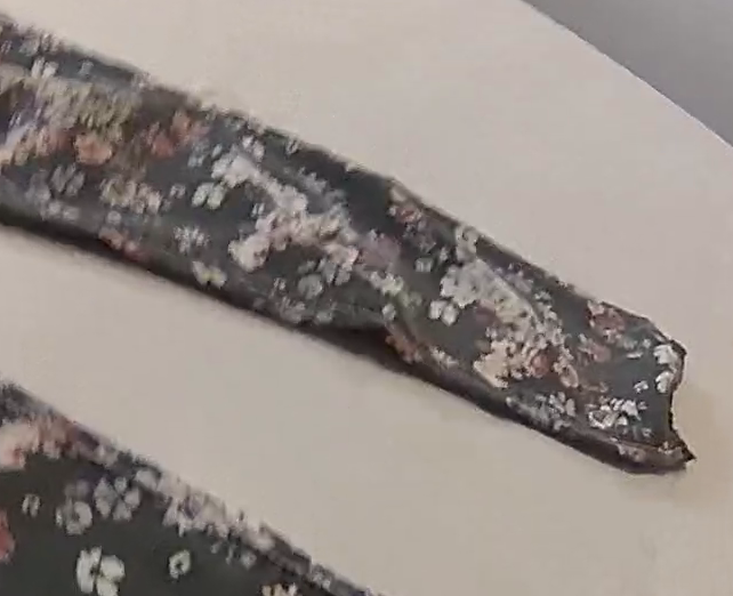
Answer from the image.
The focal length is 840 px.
### Say which is more distant from the camera: the point at (148, 307) or the point at (685, 143).
The point at (685, 143).

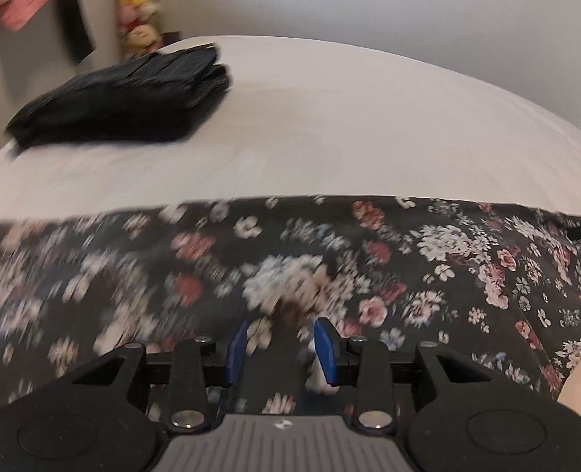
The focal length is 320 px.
### Say which is more distant from the camera: the point at (426, 60) or the point at (507, 333).
The point at (426, 60).

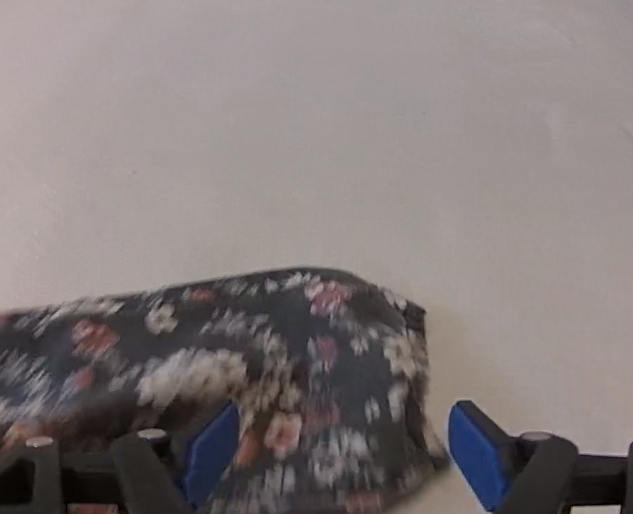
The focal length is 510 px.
### Say which is more distant from the camera: the point at (25, 25) or the point at (557, 334).
The point at (25, 25).

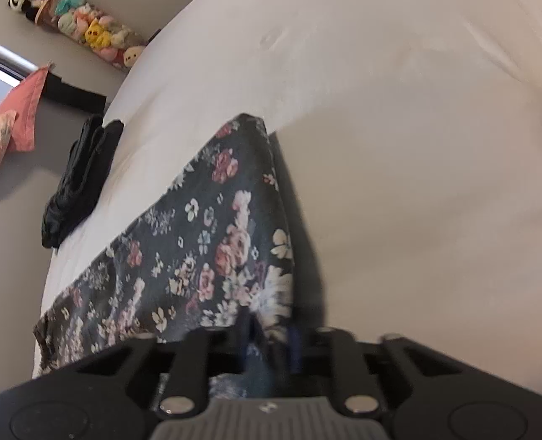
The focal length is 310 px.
### Say which is more distant from the camera: the point at (52, 210) or the point at (32, 192).
The point at (32, 192).

